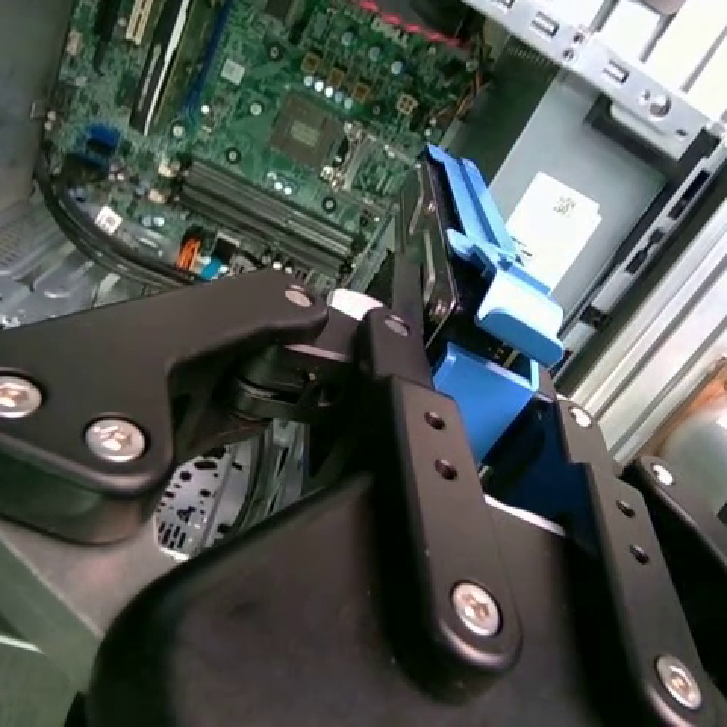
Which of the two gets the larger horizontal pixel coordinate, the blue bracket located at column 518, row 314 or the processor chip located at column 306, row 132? the blue bracket
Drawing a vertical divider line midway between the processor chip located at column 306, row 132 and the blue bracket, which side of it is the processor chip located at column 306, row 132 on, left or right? left
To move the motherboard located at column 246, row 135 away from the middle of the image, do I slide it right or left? left
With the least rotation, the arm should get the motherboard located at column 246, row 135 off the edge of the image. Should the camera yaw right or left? right
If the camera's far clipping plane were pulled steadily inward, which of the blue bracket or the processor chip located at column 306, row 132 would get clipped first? the processor chip
